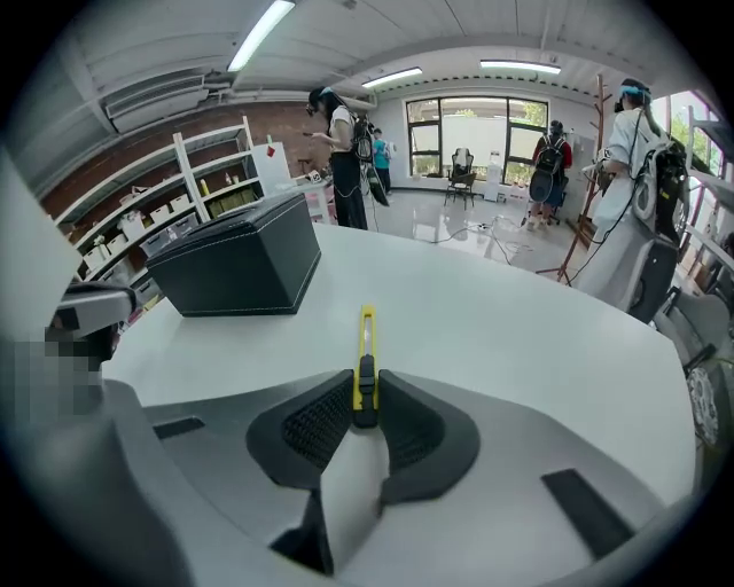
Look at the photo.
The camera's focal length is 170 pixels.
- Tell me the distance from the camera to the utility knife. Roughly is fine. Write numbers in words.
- one hundred thirty millimetres
